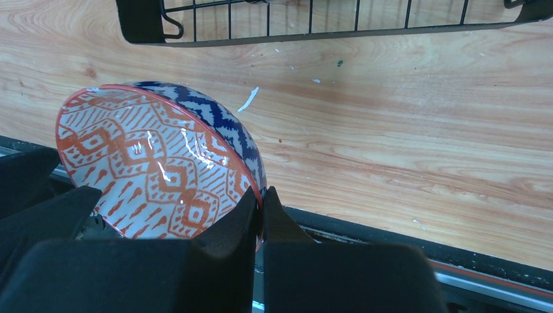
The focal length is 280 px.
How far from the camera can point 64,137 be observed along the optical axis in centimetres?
14.4

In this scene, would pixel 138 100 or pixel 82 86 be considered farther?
pixel 82 86

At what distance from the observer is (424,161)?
0.252 m

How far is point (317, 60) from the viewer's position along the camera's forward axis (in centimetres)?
25.3

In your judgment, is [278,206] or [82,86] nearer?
[278,206]

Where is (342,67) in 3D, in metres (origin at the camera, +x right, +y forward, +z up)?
(0.061, 0.248, 0.078)

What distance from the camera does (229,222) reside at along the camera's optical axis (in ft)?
0.304

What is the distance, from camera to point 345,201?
0.288 m

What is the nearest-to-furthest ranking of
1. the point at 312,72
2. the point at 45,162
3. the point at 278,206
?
the point at 278,206
the point at 45,162
the point at 312,72

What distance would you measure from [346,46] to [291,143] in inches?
4.10

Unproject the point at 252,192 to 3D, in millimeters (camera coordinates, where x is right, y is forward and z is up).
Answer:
(-10, 128, -17)

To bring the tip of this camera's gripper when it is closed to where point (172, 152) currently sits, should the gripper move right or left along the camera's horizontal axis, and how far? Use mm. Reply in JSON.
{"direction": "left", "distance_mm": 60}

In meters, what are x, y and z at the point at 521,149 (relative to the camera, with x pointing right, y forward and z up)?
(0.201, 0.225, 0.004)

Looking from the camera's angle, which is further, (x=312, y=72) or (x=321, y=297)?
(x=312, y=72)

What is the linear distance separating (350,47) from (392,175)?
0.123 metres

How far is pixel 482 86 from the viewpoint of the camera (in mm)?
220

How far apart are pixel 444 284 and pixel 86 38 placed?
1.567 feet

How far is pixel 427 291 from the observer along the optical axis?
3.0cm

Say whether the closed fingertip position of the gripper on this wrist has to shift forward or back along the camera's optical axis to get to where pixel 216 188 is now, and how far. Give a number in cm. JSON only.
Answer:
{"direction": "forward", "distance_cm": 3.6}

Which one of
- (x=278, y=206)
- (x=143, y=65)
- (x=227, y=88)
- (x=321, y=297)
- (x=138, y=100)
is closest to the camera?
(x=321, y=297)

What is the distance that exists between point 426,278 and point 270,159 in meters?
0.269

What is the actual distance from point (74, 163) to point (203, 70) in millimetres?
169

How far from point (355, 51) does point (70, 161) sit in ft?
0.731

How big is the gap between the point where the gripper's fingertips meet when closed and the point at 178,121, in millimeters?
66

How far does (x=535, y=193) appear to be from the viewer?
0.761ft

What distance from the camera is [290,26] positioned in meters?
0.250

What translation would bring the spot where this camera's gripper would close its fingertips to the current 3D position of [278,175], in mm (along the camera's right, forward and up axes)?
(11, 154, -3)
